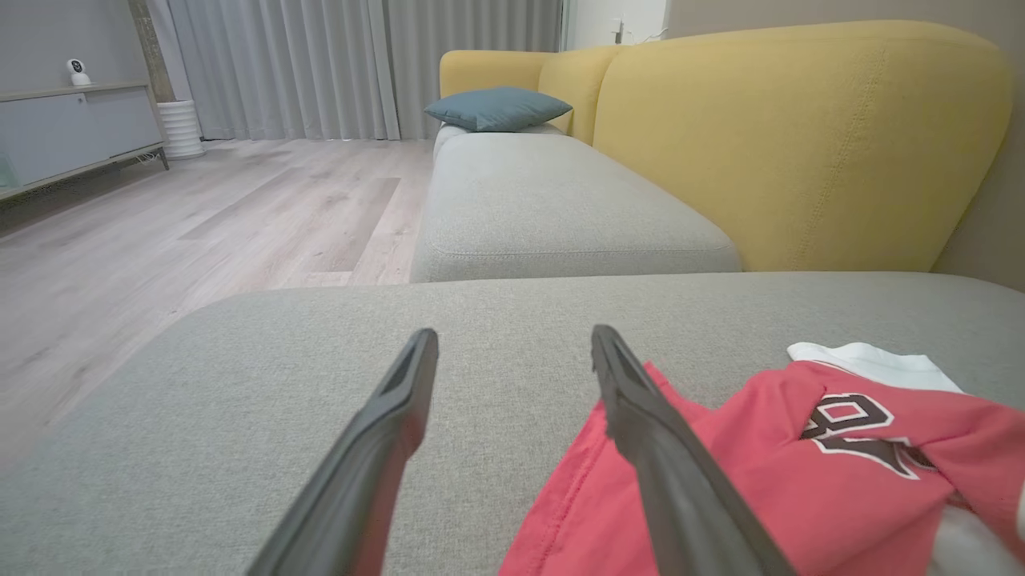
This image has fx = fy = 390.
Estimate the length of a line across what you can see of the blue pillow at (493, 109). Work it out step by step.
Actual size ≈ 65.3 cm
Opposite edges: (425, 109), (572, 109)
Apparent size = 572 − 425 = 147 px
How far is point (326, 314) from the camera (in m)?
0.378
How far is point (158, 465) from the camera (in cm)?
22.9
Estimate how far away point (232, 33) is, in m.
2.912
